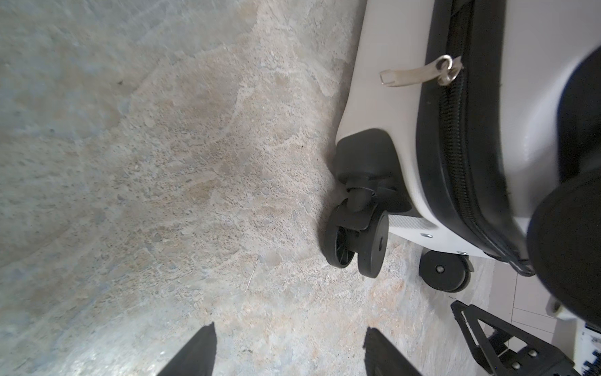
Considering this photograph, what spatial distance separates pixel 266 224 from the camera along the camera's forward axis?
0.176 m

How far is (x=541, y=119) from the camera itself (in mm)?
109

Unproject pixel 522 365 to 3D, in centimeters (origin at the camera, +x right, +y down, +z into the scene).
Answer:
(26.0, 19.4, 26.4)

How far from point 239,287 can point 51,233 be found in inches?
4.13

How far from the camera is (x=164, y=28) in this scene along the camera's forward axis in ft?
0.446

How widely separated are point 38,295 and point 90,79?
9.8cm

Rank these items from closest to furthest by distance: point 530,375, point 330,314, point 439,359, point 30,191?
point 30,191
point 330,314
point 530,375
point 439,359

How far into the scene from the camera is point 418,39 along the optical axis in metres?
0.171

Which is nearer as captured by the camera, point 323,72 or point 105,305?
point 105,305

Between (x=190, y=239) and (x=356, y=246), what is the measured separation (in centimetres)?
13.1

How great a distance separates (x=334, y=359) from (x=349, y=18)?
0.330 m

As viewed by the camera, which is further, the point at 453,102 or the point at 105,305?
the point at 453,102

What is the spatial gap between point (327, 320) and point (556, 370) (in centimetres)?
26.7

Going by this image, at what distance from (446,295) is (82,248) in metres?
0.547

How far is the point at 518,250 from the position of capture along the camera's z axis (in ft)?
0.454

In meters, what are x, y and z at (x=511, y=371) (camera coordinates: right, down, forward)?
(0.249, 0.203, 0.265)

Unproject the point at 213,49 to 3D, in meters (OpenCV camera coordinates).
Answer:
(-0.058, -0.085, 0.155)

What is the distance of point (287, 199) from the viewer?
7.51 inches

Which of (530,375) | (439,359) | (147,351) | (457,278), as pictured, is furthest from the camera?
(439,359)

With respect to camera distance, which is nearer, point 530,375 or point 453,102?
point 453,102

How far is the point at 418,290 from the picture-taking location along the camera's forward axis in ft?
1.180

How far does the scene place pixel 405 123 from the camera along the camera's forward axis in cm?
15.4

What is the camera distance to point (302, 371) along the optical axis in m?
0.196
